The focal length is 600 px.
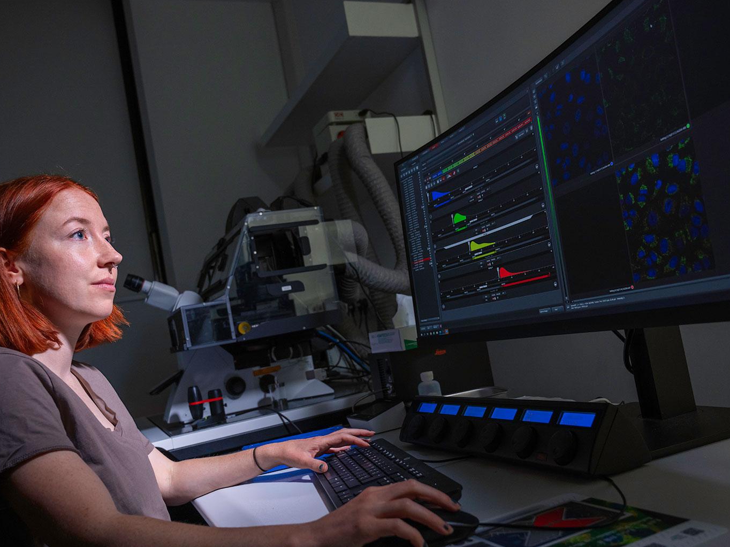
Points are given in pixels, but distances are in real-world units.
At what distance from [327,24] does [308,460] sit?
2171mm

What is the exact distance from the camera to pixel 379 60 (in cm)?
202

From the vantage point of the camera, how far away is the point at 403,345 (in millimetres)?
1419

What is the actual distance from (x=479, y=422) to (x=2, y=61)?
3340mm

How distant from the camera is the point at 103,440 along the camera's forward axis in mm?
859

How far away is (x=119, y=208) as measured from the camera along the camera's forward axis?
10.6 feet

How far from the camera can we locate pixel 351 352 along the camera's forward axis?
2.00 m

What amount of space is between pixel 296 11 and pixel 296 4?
0.11ft

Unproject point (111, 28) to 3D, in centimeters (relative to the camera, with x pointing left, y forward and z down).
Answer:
(144, 340, -139)

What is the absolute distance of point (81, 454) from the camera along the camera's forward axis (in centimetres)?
82

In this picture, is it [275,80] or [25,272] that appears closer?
[25,272]

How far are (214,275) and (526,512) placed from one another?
178 centimetres

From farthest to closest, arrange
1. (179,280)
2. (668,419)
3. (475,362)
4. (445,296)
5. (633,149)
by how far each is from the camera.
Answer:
(179,280), (475,362), (445,296), (668,419), (633,149)

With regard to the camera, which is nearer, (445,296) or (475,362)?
(445,296)

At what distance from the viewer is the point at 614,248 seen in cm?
79

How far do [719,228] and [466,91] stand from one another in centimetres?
121

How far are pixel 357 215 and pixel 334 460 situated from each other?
4.04 feet

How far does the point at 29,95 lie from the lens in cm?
316

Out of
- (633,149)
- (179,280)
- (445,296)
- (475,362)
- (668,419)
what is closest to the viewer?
(633,149)

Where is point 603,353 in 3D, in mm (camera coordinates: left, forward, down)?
(-538, 1351, 181)

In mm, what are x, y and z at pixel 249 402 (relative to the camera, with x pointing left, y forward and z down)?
(346, 1762, 387)

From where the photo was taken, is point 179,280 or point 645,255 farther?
point 179,280

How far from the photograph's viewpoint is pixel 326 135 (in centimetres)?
212
